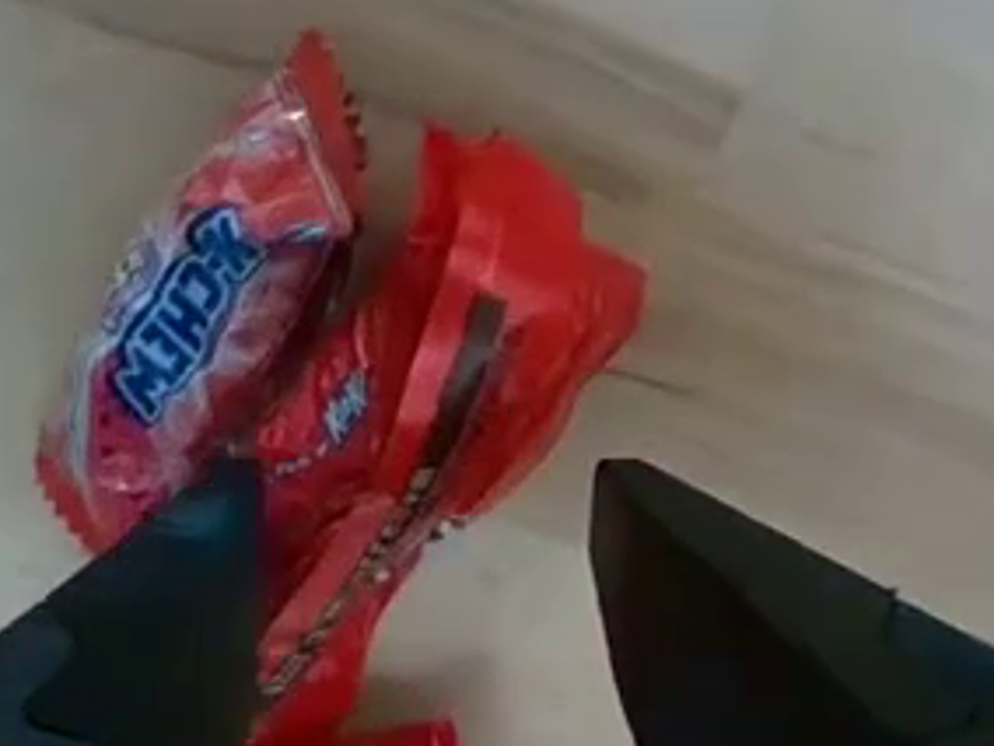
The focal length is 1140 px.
Q: So how long's the red candy at column 232, row 264?
A) 0.107 metres B) 0.056 metres C) 0.029 metres
A: B
Q: 0.009 metres of clearance, enough for the red candy at column 232, row 264?
A) No B) Yes
A: A
Q: What's the distance from my viewpoint to the red candy at column 232, row 264?
A) 0.817 metres B) 0.218 metres C) 0.422 metres D) 0.112 metres
A: D
